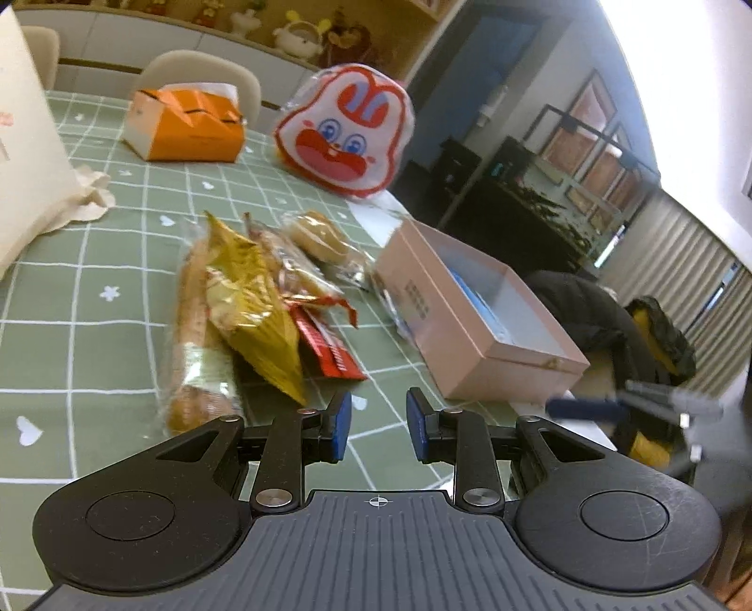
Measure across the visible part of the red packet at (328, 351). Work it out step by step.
Actual size ≈ 5.4 cm
Endpoints: (297, 306), (347, 379)
Size in pixels = √((347 − 297)² + (379 − 306)²) = 88 px
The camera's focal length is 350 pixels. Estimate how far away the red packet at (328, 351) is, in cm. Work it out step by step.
Distance from the camera = focal length × actual size ÷ size in pixels = 350 × 5.4 ÷ 88 = 21.5 cm
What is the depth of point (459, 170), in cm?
217.9
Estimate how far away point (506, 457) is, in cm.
9.0
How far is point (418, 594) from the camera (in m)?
0.038
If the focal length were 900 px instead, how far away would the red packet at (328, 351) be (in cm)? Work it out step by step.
Distance from the camera = focal length × actual size ÷ size in pixels = 900 × 5.4 ÷ 88 = 55.2 cm
